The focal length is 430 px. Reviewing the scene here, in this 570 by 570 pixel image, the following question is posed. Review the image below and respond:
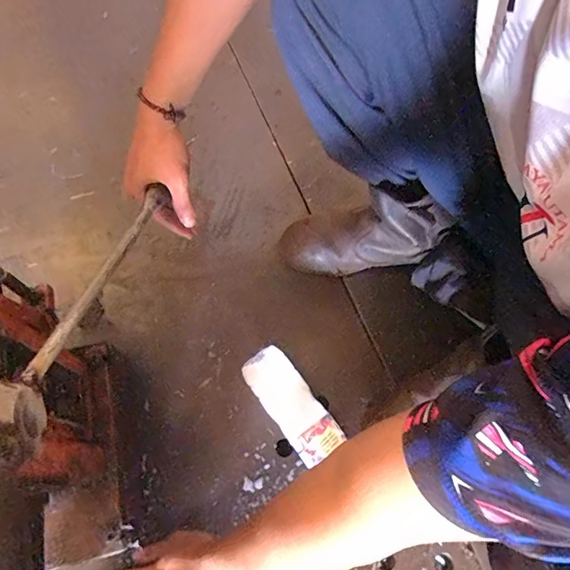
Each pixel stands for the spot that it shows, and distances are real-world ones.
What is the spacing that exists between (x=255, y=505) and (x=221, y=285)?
1.052 ft

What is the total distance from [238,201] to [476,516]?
61.5 cm

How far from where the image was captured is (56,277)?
666mm

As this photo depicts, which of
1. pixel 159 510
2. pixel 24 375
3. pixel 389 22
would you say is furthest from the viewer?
pixel 159 510

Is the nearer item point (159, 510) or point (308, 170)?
point (159, 510)

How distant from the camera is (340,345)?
0.665 m

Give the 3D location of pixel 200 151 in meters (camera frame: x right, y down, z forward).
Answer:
(-0.150, -0.239, 0.774)

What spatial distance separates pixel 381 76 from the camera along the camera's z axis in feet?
1.341

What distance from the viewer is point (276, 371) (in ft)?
1.985

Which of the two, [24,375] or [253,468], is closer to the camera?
[24,375]

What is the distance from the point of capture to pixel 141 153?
18.69 inches

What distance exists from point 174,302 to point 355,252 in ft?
0.956

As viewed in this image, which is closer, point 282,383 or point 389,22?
point 389,22

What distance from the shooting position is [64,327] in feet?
1.104

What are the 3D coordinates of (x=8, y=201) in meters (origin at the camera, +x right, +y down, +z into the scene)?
(-0.457, -0.138, 0.714)

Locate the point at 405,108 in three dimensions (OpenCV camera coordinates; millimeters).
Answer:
(119, -175, 430)

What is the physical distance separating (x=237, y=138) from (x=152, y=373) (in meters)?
0.441

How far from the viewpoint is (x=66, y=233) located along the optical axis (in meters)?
0.703

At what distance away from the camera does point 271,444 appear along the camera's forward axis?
0.603m

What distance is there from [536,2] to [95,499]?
0.591m

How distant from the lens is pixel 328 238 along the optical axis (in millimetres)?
672

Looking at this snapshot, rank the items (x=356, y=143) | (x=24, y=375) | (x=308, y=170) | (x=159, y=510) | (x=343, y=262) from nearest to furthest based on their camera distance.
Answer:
1. (x=24, y=375)
2. (x=356, y=143)
3. (x=159, y=510)
4. (x=343, y=262)
5. (x=308, y=170)

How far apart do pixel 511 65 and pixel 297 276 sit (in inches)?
18.11
